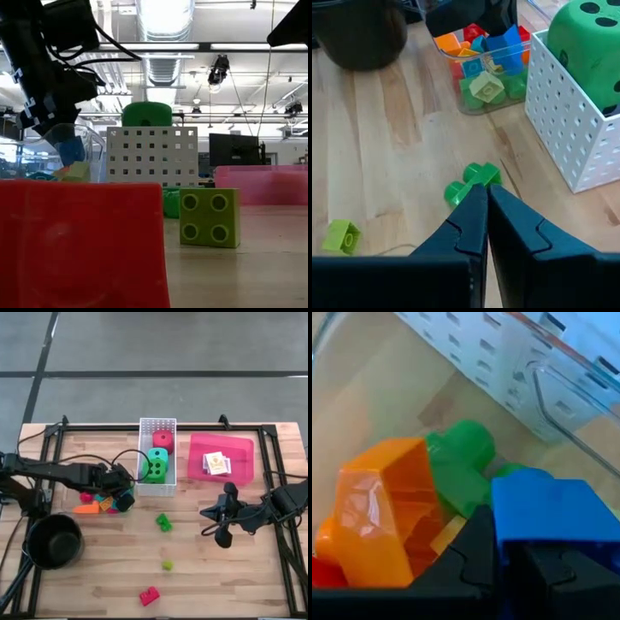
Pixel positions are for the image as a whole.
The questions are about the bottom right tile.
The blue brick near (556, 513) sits 8.7 cm from the camera.
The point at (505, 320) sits 10.9 cm from the camera.
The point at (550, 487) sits 10.1 cm from the camera.
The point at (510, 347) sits 12.2 cm from the camera.
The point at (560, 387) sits 11.8 cm from the camera.
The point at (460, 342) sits 15.4 cm from the camera.
